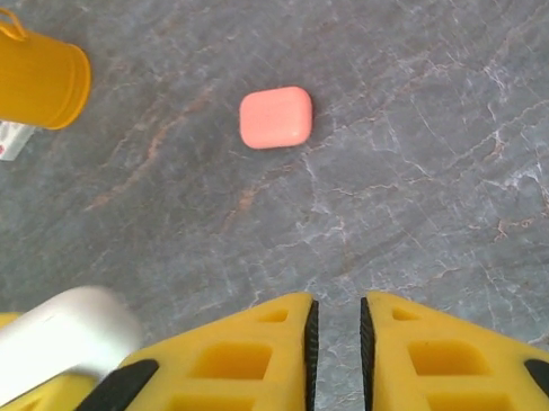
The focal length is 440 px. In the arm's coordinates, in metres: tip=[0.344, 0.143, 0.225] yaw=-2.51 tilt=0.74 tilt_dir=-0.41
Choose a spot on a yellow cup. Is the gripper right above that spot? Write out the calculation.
Yellow cup: at (32, 77)
Where the gripper would land: (476, 249)
Offset right in the picture ≈ -0.369 m
Offset up in the picture ≈ 0.147 m
Picture right, in the arm's axes = (cos(yaw), sin(yaw)) = (cos(-2.51), sin(-2.51)) = (-0.807, -0.590)
Picture up, in the arm's axes = (-sin(yaw), cos(yaw)) = (0.590, -0.807)
Move = offset right * picture right + offset up * picture up = -0.369 * (-0.807, -0.590) + 0.147 * (0.590, -0.807) = (0.385, 0.099) m
Goal = tip + move = (0.344, 0.143) + (0.385, 0.099) = (0.729, 0.242) m
Distance to move = sqrt(0.385^2 + 0.099^2) = 0.398 m
Lined up (within 0.02 m)? 0.398 >= 0.02, so no
